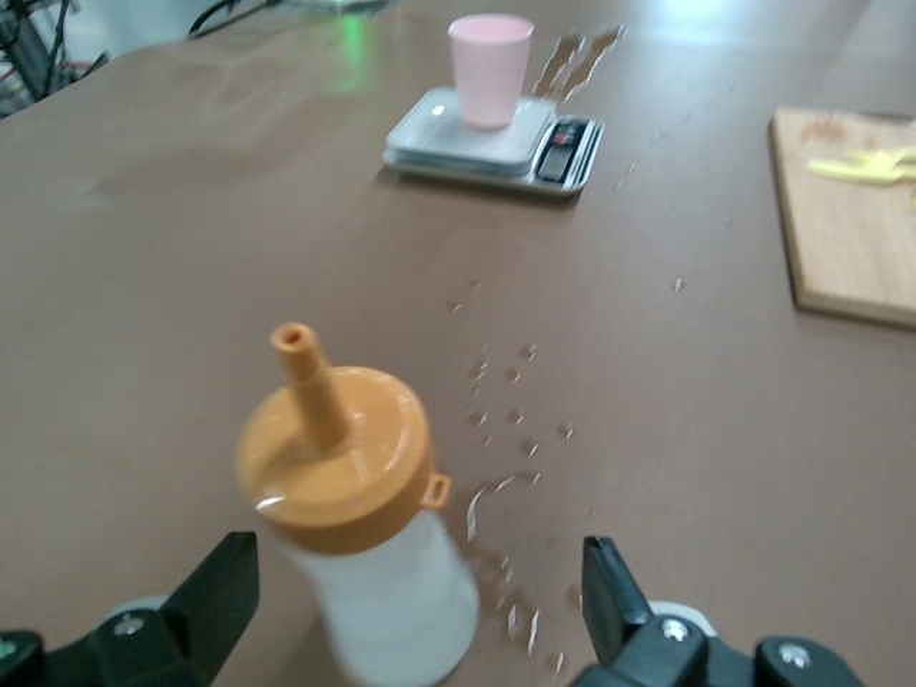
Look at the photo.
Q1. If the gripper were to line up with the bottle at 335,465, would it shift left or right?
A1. Left, that's it.

